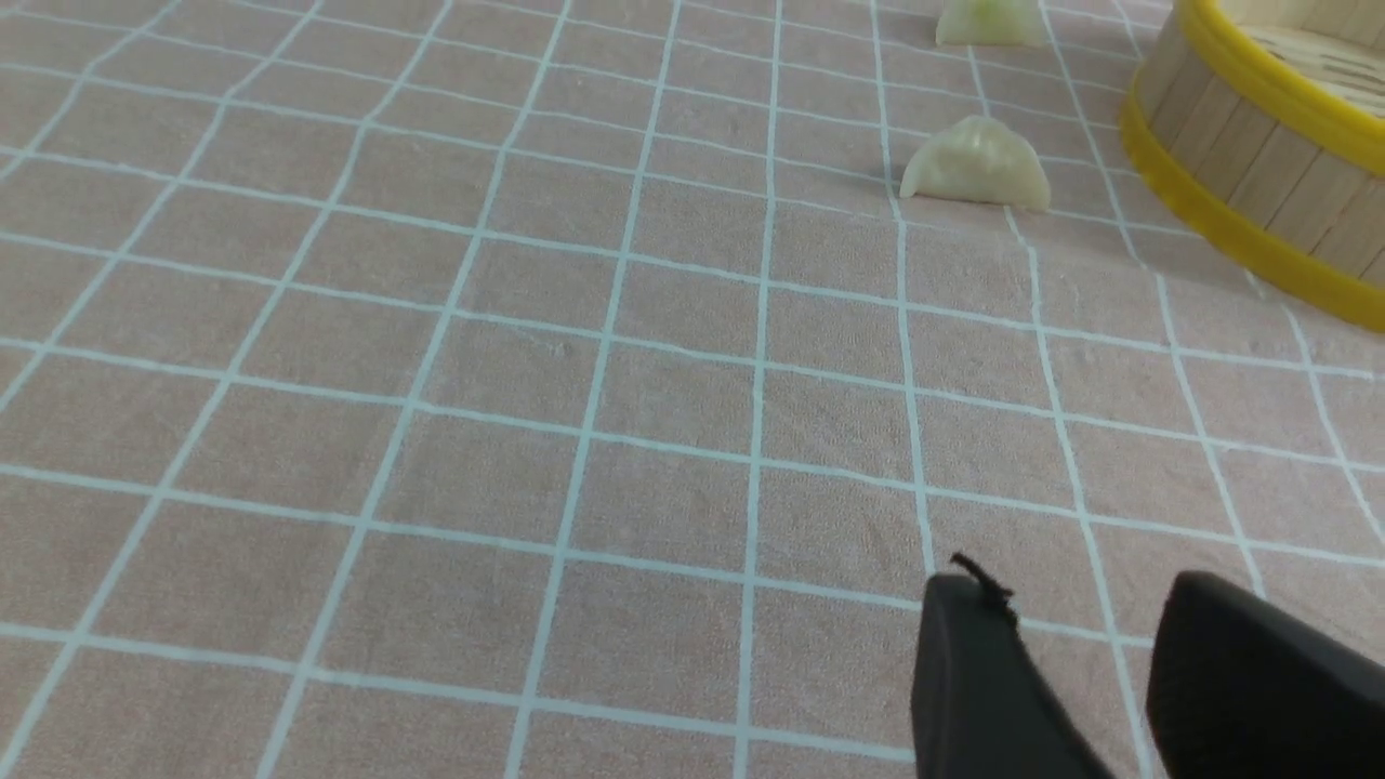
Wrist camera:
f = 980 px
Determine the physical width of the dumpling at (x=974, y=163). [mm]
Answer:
Approximately 32 mm
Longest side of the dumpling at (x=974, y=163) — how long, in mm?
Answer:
Approximately 50 mm
